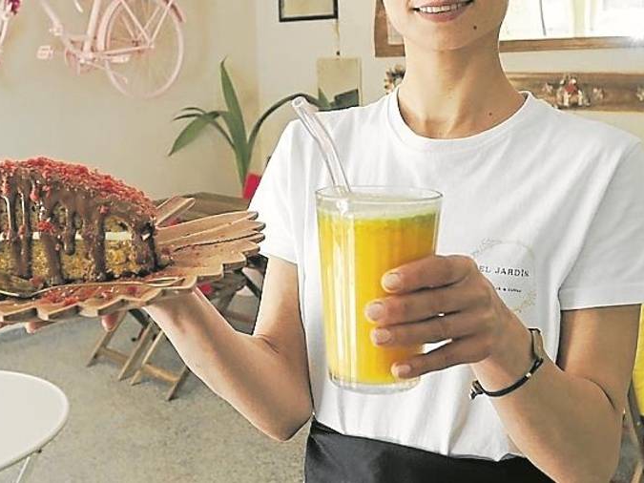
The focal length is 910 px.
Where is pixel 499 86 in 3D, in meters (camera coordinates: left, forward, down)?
(-0.21, 1.09, -0.19)

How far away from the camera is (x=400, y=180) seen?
43.7 inches

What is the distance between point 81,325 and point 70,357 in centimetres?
48

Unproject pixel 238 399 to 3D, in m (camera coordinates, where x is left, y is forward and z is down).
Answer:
(0.10, 1.10, 0.19)

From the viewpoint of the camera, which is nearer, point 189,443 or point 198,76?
point 189,443

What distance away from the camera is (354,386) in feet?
2.79

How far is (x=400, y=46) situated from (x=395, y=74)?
0.16 metres

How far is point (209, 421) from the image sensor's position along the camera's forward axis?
11.5ft

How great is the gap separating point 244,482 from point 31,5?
2.66 metres

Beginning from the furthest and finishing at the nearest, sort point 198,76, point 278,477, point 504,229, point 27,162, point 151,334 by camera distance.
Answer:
point 198,76
point 151,334
point 278,477
point 27,162
point 504,229

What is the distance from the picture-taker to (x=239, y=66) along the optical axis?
18.1 ft

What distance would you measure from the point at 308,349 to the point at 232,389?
118 millimetres

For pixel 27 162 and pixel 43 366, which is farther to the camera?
pixel 43 366

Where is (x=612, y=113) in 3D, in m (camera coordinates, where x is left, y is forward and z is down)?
(-1.29, 3.98, -0.57)

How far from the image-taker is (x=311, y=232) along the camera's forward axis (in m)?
1.14

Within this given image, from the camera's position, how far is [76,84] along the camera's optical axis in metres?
4.70

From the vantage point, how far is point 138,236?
1.13m

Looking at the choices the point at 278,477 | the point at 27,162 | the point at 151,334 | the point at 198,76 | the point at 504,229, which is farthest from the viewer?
the point at 198,76

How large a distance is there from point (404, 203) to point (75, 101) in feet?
13.8

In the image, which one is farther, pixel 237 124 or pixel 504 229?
pixel 237 124

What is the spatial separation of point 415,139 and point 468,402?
32cm

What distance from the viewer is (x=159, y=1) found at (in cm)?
489

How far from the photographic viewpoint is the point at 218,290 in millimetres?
3781
